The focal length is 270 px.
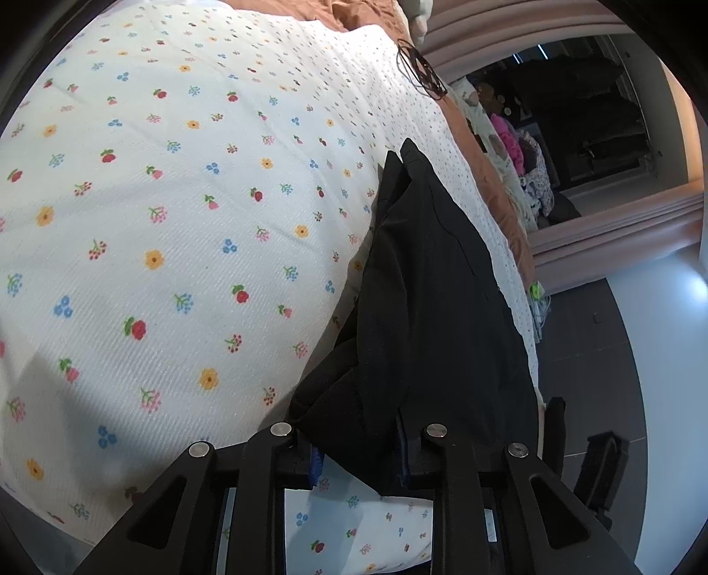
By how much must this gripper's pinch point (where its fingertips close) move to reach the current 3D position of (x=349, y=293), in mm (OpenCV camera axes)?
(-3, -42, 28)

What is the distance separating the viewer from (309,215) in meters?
0.15

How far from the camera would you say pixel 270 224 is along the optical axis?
124 mm

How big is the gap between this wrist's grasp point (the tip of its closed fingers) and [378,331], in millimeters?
28

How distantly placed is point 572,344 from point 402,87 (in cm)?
194.0

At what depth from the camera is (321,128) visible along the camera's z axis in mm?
177

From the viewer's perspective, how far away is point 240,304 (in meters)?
0.10

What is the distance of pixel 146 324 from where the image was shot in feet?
0.23

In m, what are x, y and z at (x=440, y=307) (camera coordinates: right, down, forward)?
(0.068, 0.001, 0.206)

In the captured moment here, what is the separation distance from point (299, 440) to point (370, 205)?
0.17 m

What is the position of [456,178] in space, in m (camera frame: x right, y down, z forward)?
(0.252, -0.316, 0.587)

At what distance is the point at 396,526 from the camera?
0.14m

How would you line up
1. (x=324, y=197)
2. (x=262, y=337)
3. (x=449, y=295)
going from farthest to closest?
(x=449, y=295) > (x=324, y=197) > (x=262, y=337)

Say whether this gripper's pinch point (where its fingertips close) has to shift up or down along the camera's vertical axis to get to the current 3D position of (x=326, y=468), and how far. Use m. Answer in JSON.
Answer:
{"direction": "down", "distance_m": 0.043}

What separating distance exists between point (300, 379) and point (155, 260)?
0.08 meters

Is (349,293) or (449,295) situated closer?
(349,293)

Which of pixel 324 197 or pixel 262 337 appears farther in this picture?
pixel 324 197

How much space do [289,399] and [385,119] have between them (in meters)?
0.40

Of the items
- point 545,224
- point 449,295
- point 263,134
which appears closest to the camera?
point 263,134

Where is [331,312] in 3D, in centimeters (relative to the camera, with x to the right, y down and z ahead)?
(-1.2, 0.3, 14.3)

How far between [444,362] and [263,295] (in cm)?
14.0

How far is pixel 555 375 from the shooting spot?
145.8cm

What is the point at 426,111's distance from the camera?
0.55m

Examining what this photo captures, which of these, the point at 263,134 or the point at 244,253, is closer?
the point at 244,253

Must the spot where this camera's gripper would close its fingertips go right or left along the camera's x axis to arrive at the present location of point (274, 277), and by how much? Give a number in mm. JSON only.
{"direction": "left", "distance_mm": 37}

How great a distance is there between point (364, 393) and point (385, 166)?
0.718ft

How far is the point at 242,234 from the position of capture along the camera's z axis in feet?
0.36
